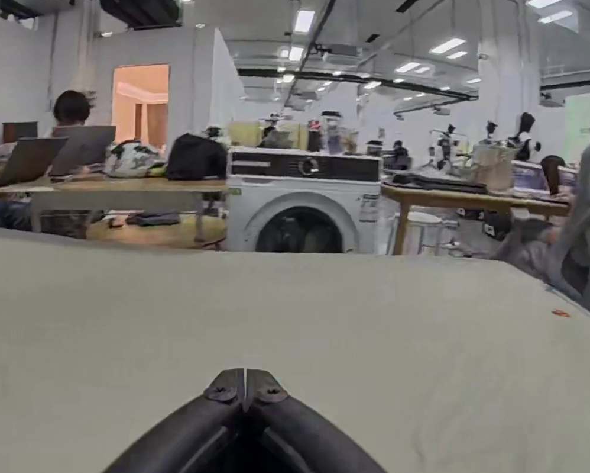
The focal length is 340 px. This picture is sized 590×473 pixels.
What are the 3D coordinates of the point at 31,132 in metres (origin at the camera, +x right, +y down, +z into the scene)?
(-4.044, -1.618, 3.944)

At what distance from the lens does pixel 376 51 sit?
761.8cm

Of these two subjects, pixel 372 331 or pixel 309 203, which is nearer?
pixel 372 331

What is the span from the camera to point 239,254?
37.47 inches

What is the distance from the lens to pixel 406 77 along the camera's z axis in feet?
25.845

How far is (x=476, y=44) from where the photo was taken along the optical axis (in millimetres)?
5799

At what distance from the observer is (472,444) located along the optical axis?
0.307m

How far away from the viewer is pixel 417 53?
7446mm

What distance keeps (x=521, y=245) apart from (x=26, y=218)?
2.237 meters

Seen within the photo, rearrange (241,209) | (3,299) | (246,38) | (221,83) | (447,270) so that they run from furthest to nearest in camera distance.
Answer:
(246,38) > (221,83) > (241,209) > (447,270) > (3,299)

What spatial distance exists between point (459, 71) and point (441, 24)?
50.84 inches

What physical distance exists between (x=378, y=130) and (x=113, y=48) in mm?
5904

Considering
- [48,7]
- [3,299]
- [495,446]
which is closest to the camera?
[495,446]

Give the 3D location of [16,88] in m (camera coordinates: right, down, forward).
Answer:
(-4.371, -2.391, 3.739)

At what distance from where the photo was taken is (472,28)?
5.610m

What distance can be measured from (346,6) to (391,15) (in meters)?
1.198

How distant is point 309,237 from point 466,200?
0.666 meters

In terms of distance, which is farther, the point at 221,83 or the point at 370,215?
the point at 221,83

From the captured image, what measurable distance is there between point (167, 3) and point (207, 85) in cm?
166.9

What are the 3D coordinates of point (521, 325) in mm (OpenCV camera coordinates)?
(464, 180, 579)

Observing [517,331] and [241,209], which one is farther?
[241,209]

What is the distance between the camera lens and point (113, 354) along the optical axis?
411mm

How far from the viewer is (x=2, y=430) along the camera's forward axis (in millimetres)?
226
